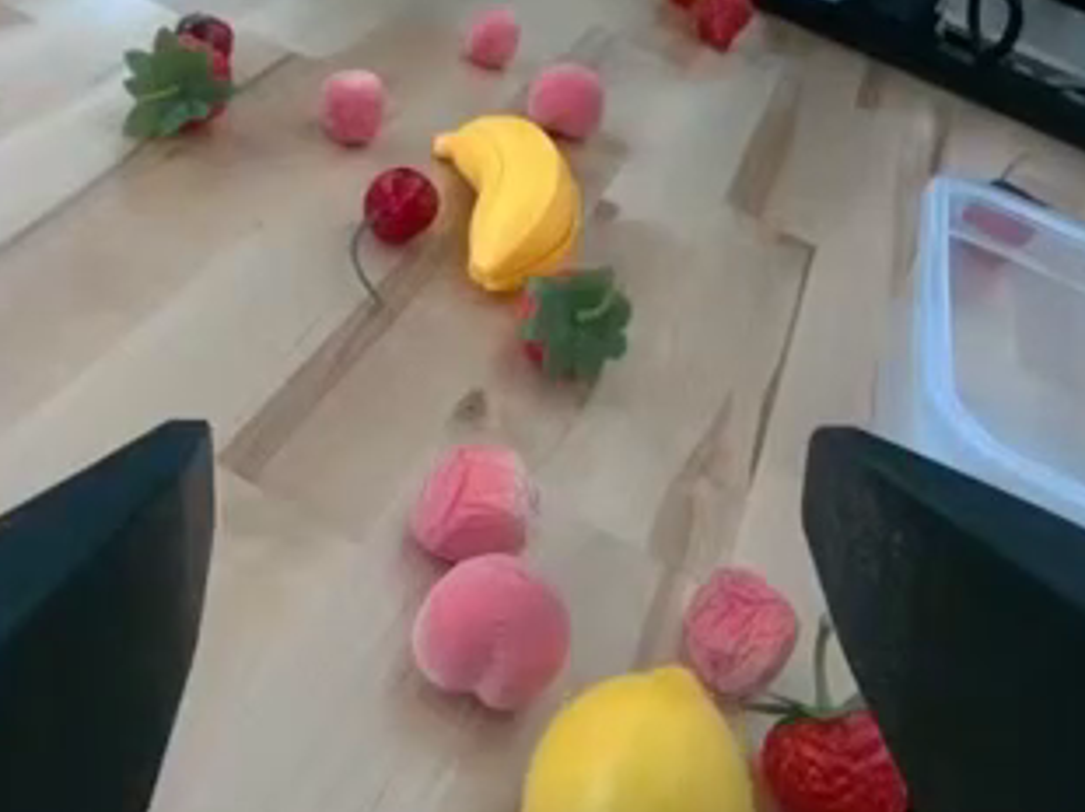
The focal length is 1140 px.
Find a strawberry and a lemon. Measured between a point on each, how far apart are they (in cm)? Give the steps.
Strawberry: at (827, 757), depth ≈ 23.5 cm
Lemon: at (638, 785), depth ≈ 19.5 cm
Gap across the image ≈ 4.9 cm
Depth gap = 23.5 − 19.5 = 4.0 cm
Total distance = √(gap across the image² + depth gap²) = √(4.9² + 4.0²) = 6.3 cm
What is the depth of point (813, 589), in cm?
28.1
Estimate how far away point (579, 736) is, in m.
0.20
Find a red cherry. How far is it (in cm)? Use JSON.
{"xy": [397, 197], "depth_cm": 34.2}
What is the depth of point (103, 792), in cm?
7.9
